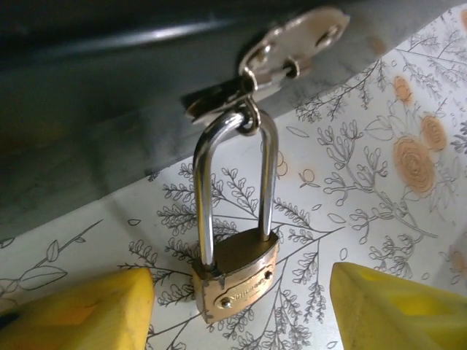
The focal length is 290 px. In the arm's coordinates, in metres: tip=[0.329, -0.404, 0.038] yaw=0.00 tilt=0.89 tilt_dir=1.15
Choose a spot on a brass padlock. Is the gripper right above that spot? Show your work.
Brass padlock: at (234, 270)
Spot straight below the gripper: (241, 279)
Gap right in the picture ≈ -0.007 m
Gap up in the picture ≈ 0.003 m
Picture right, in the arm's axes = (cos(yaw), sin(yaw)) = (cos(0.00), sin(0.00)) = (1.000, 0.000)
Picture up, in the arm's axes = (-sin(yaw), cos(yaw)) = (0.000, 1.000)
Move = gap right · picture right + gap up · picture up = -0.007 · (1.000, 0.000) + 0.003 · (0.000, 1.000) = (-0.007, 0.003) m
Goal = tip + move = (0.329, -0.404) + (-0.007, 0.003) = (0.322, -0.401) m
Distance to move = √((-0.007)² + 0.003²) = 0.008 m
Lined up (within 0.02 m)? 0.008 < 0.02, so yes
